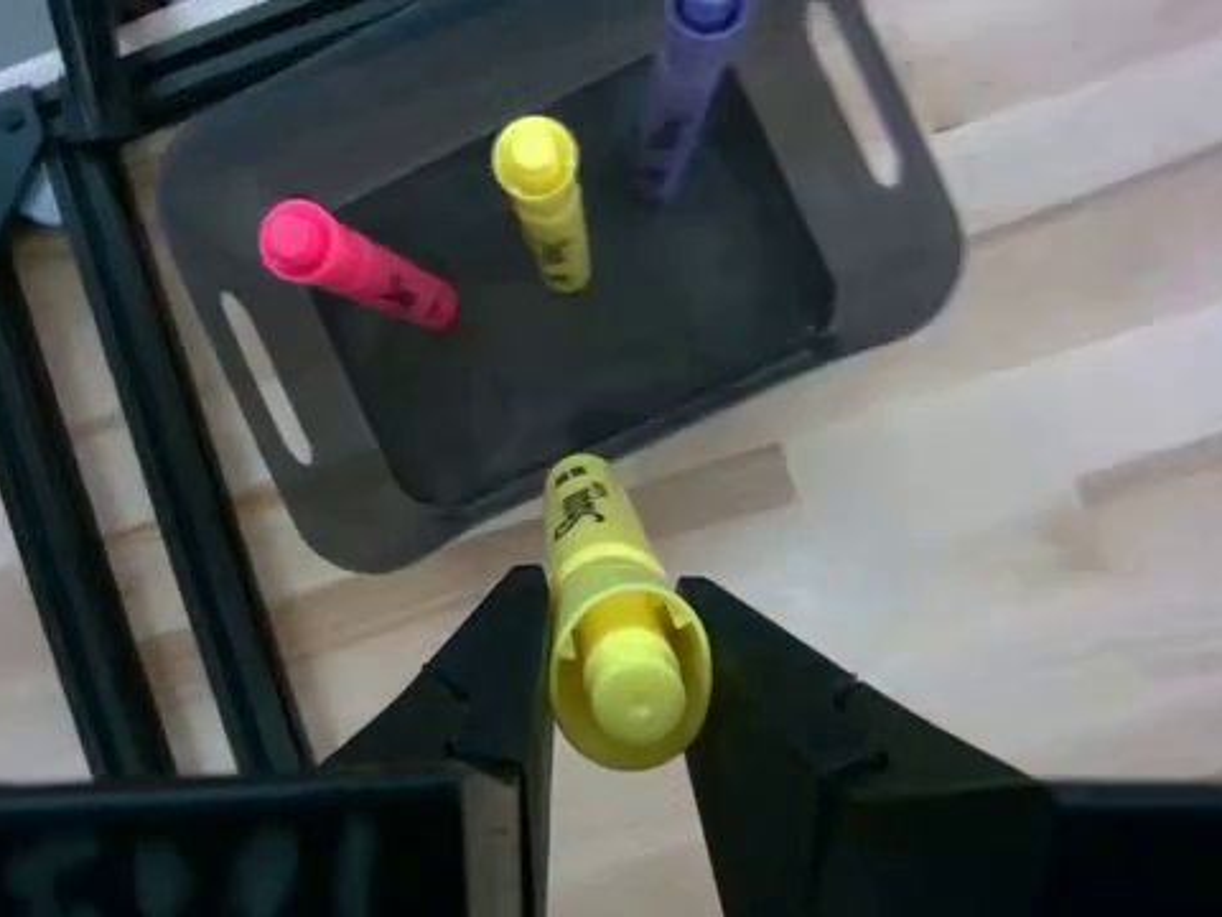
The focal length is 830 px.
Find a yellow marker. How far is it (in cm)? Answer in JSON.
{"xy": [630, 661], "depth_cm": 8.1}
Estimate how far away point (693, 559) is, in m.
0.302
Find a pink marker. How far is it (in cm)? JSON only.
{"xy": [319, 253], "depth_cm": 18.5}
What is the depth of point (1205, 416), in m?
0.288
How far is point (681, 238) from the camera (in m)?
0.299
